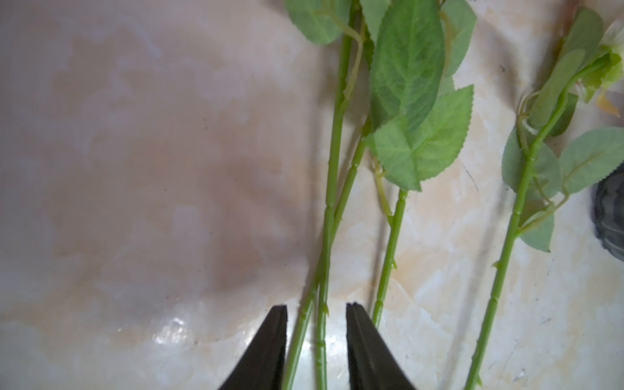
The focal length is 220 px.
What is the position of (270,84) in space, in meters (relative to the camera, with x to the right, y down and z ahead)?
(-0.023, -0.051, 0.111)

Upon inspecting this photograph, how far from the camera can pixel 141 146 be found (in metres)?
0.10

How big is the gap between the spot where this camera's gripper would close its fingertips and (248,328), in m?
0.04

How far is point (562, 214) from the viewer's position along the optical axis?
0.601 feet

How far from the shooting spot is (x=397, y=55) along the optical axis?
0.297 feet

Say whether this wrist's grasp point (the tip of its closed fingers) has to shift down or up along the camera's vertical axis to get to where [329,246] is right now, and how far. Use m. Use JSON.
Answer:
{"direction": "up", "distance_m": 0.023}

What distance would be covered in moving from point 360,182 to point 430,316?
0.10 meters

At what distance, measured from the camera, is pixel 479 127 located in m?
0.15

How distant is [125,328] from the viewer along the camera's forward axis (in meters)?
0.10

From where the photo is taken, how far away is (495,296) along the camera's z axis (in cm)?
14.6

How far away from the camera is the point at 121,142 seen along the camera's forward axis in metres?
0.09

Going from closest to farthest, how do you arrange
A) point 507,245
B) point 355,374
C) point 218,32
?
point 355,374 < point 218,32 < point 507,245

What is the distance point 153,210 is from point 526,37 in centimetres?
26.7

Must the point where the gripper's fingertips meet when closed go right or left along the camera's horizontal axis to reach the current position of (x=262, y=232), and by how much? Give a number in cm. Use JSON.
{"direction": "left", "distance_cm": 2.7}

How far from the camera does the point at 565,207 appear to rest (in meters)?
0.18

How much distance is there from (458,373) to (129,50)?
261mm

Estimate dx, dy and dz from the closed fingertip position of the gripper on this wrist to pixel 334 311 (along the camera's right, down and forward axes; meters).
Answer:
(0.011, 0.013, 0.031)

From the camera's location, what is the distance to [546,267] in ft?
0.59

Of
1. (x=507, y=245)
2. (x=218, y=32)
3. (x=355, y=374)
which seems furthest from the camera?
(x=507, y=245)

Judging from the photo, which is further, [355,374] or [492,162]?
[492,162]

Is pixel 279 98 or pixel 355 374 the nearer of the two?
pixel 355 374

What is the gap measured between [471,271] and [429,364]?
0.07 metres

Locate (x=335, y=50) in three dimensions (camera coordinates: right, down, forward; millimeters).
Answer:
(11, -73, 120)

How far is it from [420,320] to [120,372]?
0.16m

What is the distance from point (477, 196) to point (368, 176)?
0.287 feet

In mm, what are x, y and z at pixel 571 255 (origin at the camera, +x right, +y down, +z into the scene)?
(221, 51, 189)

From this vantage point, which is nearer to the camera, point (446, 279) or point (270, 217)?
point (270, 217)
